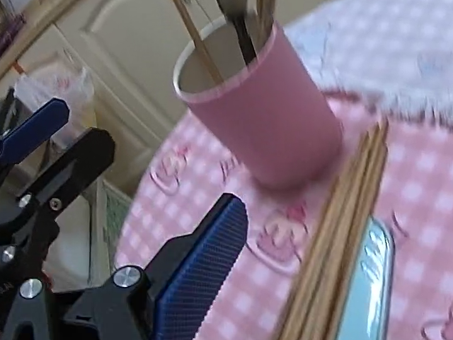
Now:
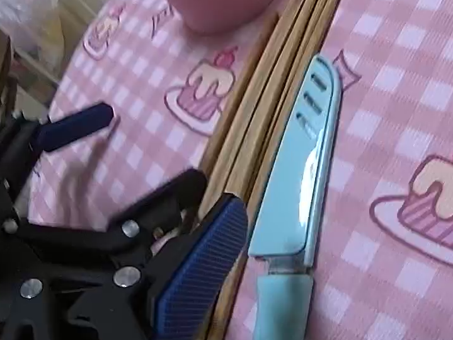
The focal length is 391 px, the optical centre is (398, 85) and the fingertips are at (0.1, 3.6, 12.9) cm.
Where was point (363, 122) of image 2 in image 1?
[413, 269]
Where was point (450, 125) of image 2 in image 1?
out of view
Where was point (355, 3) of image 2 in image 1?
[400, 172]
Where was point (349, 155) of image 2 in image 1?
[404, 293]
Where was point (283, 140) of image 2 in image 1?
[352, 282]
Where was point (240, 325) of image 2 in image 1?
out of view
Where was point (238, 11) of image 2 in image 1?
[303, 173]
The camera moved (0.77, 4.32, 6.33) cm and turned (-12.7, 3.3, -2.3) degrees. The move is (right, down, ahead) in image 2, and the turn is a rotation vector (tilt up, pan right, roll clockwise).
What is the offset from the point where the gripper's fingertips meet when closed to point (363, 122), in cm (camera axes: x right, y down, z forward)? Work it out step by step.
Same point in image 1: (413, 269)
Lens distortion: too large to triangulate
Depth by eye: about 16.8 cm
Right of the camera = (x - centre x) * depth / focal length = (363 - 398) * 16.8 / 391 = -1.5 cm
Down from the camera = (y - centre y) * depth / focal length = (122 - 85) * 16.8 / 391 = 1.6 cm
From the fingertips = (right, down, depth) - fingertips = (-1.5, 1.6, 16.8) - (0.1, 3.6, 12.9) = (-1.6, -2.0, 3.9) cm
If I closed now, would that point be between the fingertips? no
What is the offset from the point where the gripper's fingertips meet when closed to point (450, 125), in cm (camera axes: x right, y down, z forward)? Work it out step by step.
Same point in image 1: out of view, so can't triangulate
Depth by eye: about 15.9 cm
Right of the camera = (x - centre x) * depth / focal length = (450 - 398) * 15.9 / 391 = 2.1 cm
Down from the camera = (y - centre y) * depth / focal length = (125 - 85) * 15.9 / 391 = 1.6 cm
From the fingertips = (right, down, depth) - fingertips = (2.1, 1.6, 15.9) - (0.1, 3.6, 12.9) = (2.0, -2.0, 3.0) cm
If I closed now, would that point be between the fingertips? no
